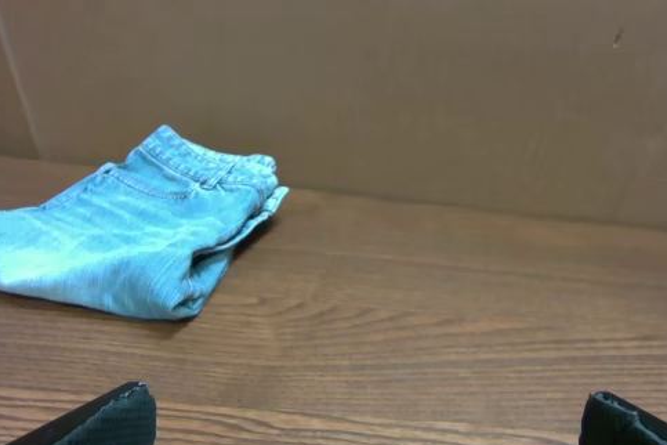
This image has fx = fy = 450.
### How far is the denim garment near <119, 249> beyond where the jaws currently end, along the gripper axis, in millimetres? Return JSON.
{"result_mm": 268}

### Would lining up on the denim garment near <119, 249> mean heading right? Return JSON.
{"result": false}

